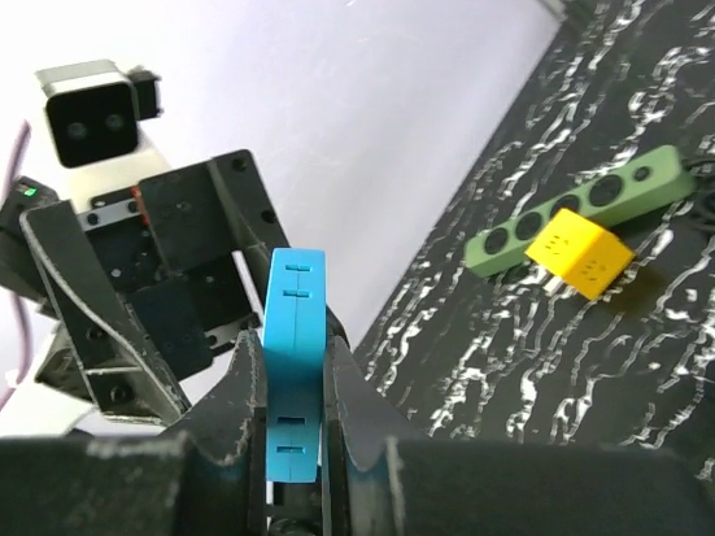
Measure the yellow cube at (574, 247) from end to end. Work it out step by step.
Real size ≈ 8.0 cm
Opposite edges: (545, 227), (615, 277)
Apparent size = sqrt((615 - 545)^2 + (277 - 227)^2) = 86 px
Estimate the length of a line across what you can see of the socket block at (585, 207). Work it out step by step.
Real size ≈ 24.7 cm
Opposite edges: (464, 259), (683, 167)
Apparent size = sqrt((683 - 464)^2 + (259 - 167)^2) = 238 px
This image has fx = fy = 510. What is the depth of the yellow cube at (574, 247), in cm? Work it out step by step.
Depth = focal length * real size / apparent size = 510 * 8.0 / 86 = 47.4 cm
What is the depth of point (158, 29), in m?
0.66
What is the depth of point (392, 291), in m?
0.81
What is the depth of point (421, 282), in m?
0.76
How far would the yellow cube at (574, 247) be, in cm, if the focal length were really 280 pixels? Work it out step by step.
Depth = focal length * real size / apparent size = 280 * 8.0 / 86 = 26.0 cm
